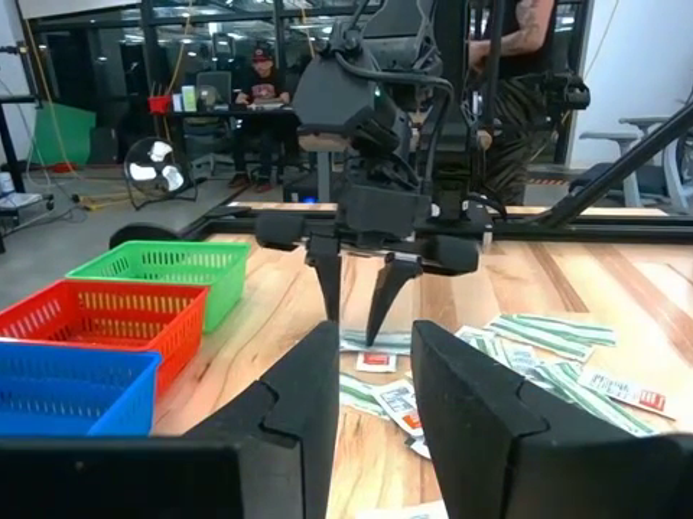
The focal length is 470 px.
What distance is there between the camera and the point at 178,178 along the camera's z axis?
3752 millimetres

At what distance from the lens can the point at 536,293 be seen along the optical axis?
509mm

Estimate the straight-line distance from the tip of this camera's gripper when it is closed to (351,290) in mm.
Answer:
420

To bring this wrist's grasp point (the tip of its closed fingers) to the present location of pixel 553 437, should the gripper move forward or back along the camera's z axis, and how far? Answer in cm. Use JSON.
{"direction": "back", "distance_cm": 5.2}

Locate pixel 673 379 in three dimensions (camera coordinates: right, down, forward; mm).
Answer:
(252, 93, 363)

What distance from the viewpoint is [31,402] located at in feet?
1.08

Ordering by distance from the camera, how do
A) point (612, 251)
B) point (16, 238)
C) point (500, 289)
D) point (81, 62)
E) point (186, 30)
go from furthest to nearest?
1. point (81, 62)
2. point (186, 30)
3. point (16, 238)
4. point (612, 251)
5. point (500, 289)

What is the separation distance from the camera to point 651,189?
223.0 centimetres

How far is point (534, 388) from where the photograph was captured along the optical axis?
0.07 m

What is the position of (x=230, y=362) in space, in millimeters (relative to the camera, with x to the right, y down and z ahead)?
(-100, 89, 399)

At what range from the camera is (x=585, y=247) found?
0.64m

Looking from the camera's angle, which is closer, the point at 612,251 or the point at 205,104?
the point at 612,251

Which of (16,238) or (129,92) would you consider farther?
(129,92)

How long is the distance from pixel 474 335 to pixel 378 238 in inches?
5.37

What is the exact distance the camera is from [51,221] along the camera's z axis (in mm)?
3841

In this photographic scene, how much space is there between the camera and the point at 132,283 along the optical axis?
0.42 m

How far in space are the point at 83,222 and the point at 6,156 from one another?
79.8cm

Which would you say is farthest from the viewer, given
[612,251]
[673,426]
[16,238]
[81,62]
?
[81,62]

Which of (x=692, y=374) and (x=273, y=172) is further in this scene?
(x=273, y=172)

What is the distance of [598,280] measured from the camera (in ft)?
1.76

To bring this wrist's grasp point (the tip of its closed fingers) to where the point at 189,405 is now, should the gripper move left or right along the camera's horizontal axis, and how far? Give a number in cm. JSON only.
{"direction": "left", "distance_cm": 12.5}

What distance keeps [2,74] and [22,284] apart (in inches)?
86.00

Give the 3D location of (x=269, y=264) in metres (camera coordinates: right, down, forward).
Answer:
(-0.101, 0.007, 0.609)

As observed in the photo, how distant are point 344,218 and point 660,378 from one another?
0.28 m

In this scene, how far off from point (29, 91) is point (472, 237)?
4780 millimetres

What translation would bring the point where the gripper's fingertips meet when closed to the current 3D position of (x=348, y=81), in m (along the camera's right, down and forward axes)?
(-0.006, -0.151, 0.234)

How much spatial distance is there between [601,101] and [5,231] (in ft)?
15.30
